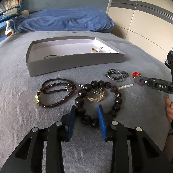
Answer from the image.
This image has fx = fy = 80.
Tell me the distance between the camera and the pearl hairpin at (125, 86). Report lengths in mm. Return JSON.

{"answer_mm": 172}

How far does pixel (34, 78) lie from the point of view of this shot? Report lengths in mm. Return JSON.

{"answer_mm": 149}

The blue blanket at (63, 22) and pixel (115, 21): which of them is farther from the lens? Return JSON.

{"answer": "pixel (115, 21)"}

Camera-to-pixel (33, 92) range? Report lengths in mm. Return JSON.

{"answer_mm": 126}

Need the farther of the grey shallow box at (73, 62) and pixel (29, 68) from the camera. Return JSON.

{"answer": "grey shallow box at (73, 62)"}

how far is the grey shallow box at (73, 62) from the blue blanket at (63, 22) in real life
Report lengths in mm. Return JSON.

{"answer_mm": 883}

